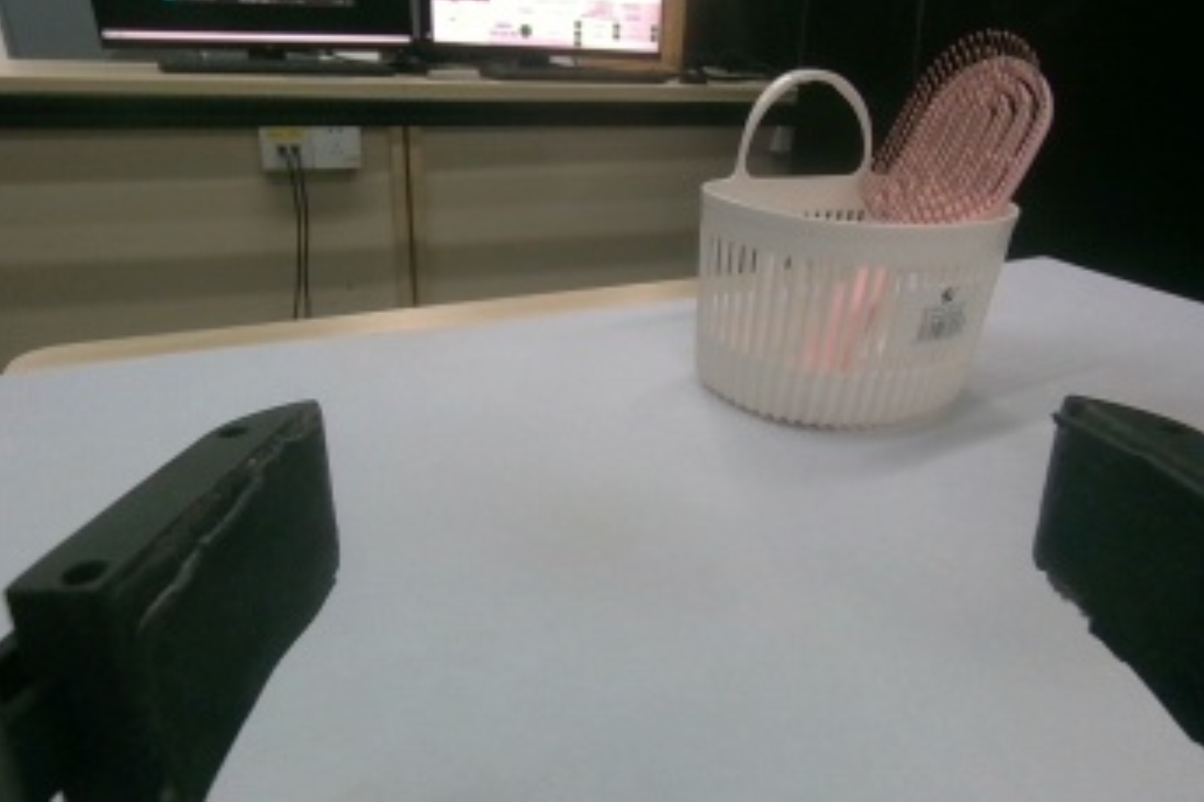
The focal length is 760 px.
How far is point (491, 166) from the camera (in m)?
1.536
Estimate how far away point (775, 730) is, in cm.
20.4
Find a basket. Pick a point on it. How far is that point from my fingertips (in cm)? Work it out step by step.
Where the fingertips would meet: pixel (675, 431), depth ≈ 11.4 cm
Basket: pixel (841, 302), depth ≈ 33.1 cm
Forward = object depth − fingertip depth = 33.1 − 11.4 = 21.7 cm
Right of the fingertips ≈ 9.1 cm
Down from the fingertips ≈ -4.2 cm
Straight-line distance = √(forward² + right² + down²) = √(21.7² + 9.1² + (-4.2)²) = 23.9 cm
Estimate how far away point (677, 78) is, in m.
1.838
